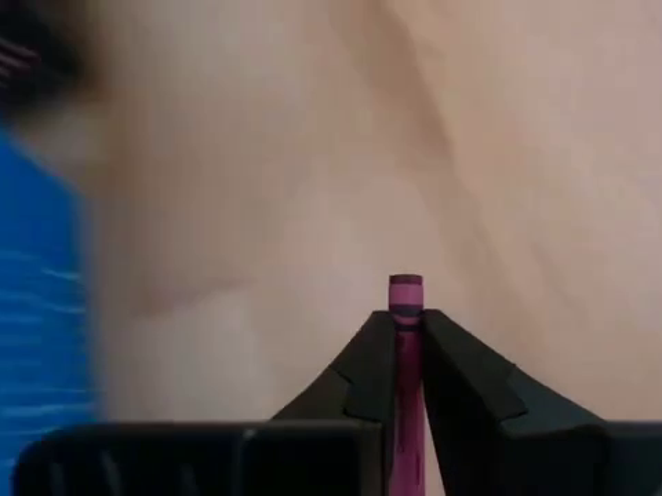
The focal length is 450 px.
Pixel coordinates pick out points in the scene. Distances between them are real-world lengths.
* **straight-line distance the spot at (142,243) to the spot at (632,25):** 21.0 cm.
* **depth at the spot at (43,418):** 13.5 cm.
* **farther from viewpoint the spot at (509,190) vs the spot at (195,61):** The spot at (195,61).
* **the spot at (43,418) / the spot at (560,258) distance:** 16.8 cm.
